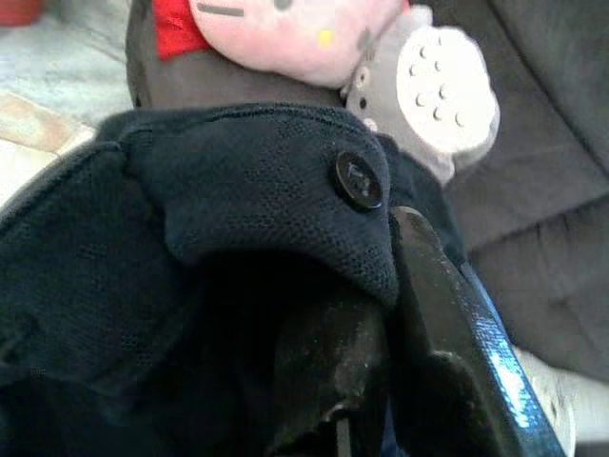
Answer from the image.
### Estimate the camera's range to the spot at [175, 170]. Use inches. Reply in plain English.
Close to 2.7 inches.

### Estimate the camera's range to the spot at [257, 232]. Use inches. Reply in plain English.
Close to 2.4 inches.

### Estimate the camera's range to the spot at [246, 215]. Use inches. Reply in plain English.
Close to 2.4 inches.

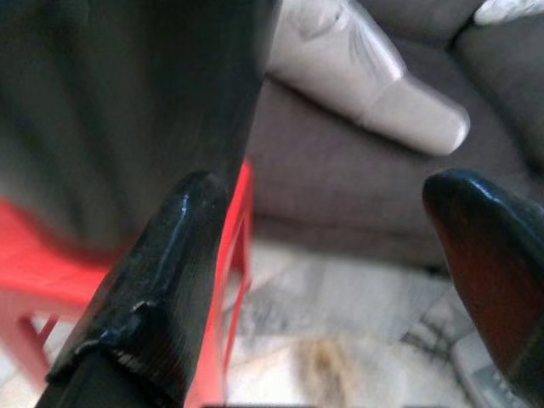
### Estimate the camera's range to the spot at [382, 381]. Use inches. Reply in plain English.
Close to 30.4 inches.

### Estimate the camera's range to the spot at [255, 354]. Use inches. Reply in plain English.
Close to 29.7 inches.

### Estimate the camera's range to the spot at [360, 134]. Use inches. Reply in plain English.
Close to 24.2 inches.

